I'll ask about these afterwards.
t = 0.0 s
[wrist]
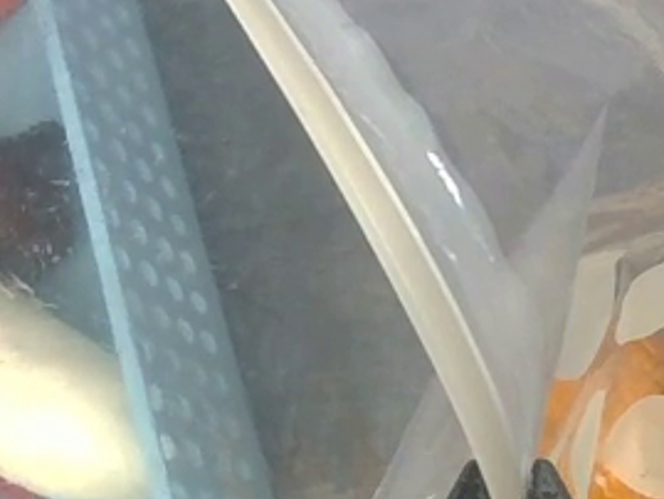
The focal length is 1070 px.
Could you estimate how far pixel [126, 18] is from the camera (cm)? 43.3 centimetres
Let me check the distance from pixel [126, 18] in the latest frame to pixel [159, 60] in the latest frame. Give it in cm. 1.9 centimetres
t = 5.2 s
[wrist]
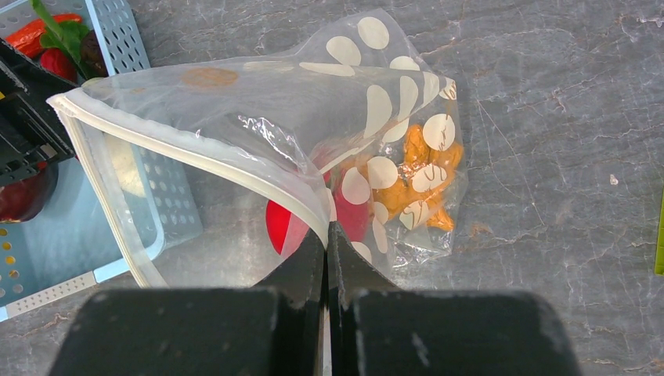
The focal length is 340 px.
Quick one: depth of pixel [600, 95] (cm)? 30.2 centimetres
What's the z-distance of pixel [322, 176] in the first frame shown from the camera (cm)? 39.1 centimetres
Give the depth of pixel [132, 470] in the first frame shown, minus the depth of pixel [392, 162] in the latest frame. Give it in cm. 5.1 centimetres
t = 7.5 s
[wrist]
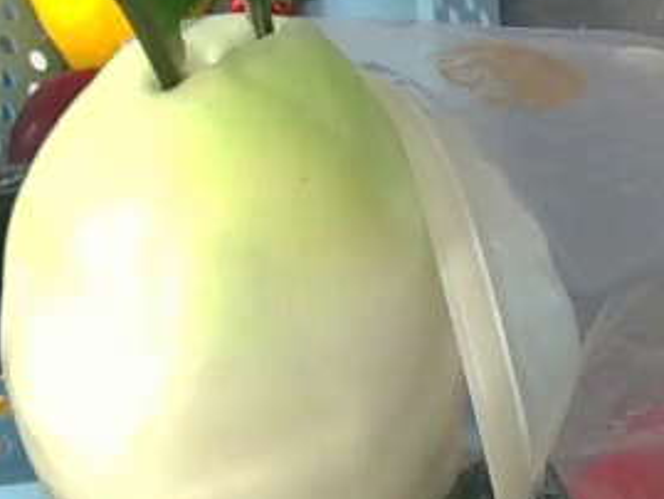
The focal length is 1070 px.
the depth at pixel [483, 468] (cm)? 12.9 centimetres
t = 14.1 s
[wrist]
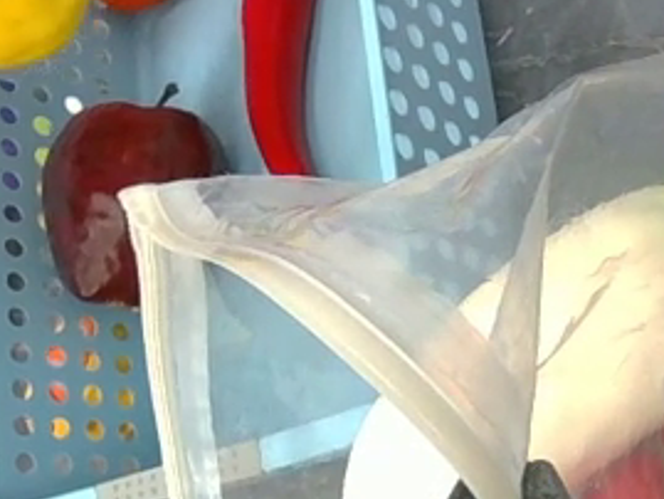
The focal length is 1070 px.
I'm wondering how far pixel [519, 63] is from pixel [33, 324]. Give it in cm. 21.9 centimetres
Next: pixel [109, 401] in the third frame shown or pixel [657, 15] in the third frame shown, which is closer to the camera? pixel [109, 401] in the third frame shown
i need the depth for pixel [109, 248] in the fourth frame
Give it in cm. 43.5 centimetres
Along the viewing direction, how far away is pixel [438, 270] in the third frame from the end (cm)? 30.8 centimetres
